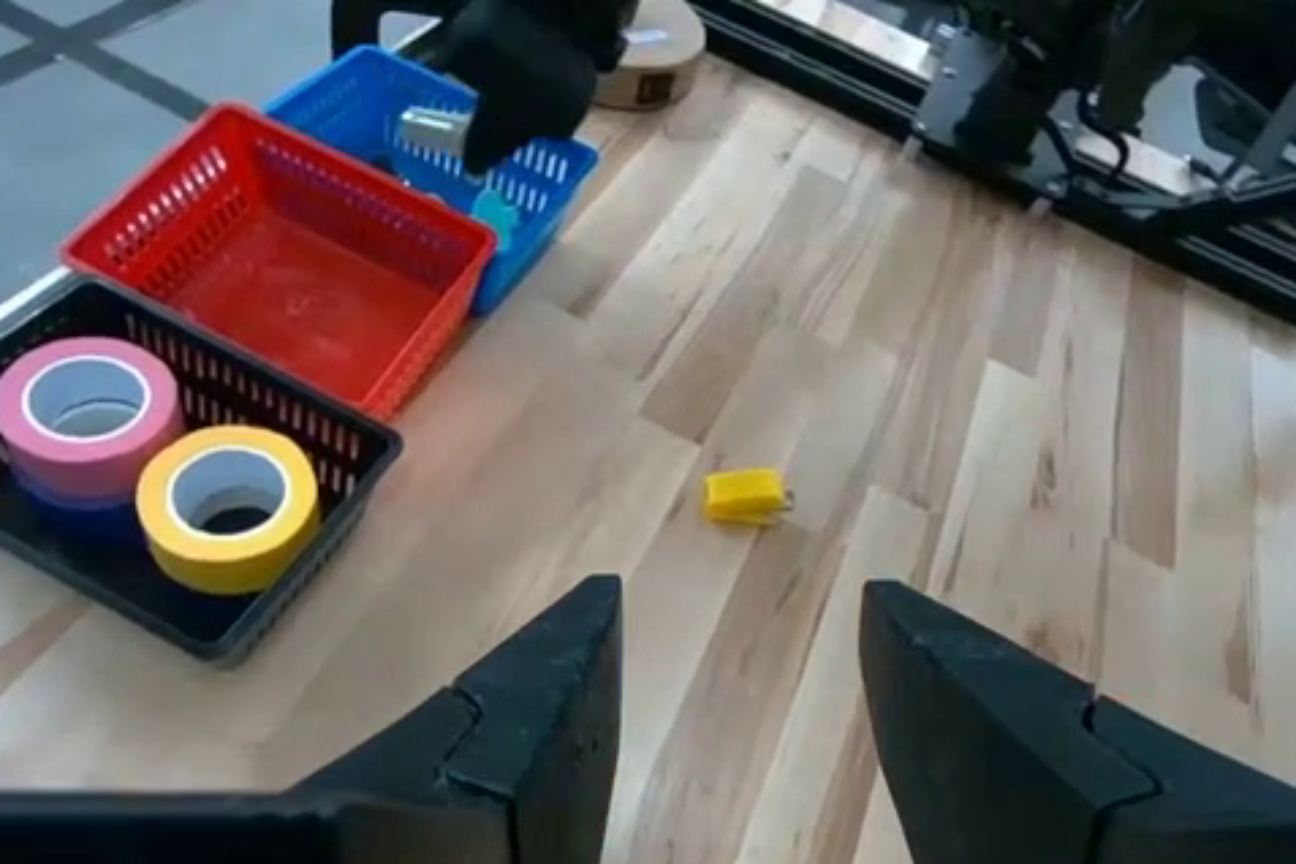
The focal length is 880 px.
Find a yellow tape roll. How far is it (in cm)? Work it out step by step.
Position in the image: (235, 471)
Opposite edges: (228, 427), (228, 593)
Apparent size = 593 - 427 = 166 px
True size ≈ 6.4 cm
Depth = focal length * true size / apparent size = 880 * 6.4 / 166 = 33.9 cm
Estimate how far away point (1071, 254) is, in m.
0.656
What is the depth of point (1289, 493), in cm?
55.1
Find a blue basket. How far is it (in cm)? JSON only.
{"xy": [349, 104], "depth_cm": 49.3}
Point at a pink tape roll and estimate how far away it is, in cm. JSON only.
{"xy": [82, 400], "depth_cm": 34.3}
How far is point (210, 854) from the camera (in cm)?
3.5
